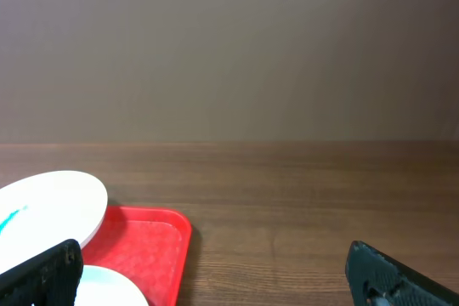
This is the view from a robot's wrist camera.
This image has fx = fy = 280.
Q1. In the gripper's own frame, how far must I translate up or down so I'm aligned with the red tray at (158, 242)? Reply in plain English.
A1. For the arm to point straight at the red tray at (158, 242), its up/down shift in the gripper's frame is 17.6 centimetres down.

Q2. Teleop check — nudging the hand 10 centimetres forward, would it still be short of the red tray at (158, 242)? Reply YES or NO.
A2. YES

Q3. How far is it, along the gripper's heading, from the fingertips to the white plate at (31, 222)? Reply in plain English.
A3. 23.1 centimetres along the approach axis.

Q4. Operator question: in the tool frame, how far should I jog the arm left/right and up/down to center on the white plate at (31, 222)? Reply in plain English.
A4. The gripper should go 25.6 centimetres to the left and 17.5 centimetres down.

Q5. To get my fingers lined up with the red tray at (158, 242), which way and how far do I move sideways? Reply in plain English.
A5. My estimate is 7.1 centimetres to the left.

